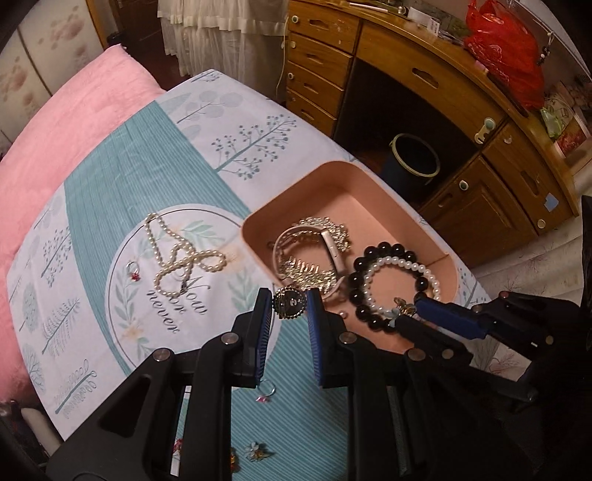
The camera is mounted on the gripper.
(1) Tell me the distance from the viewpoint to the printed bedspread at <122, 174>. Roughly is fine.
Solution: ~25 centimetres.
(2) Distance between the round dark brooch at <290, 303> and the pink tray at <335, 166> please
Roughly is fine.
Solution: ~14 centimetres.
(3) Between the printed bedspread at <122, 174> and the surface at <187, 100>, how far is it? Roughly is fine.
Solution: ~16 centimetres.
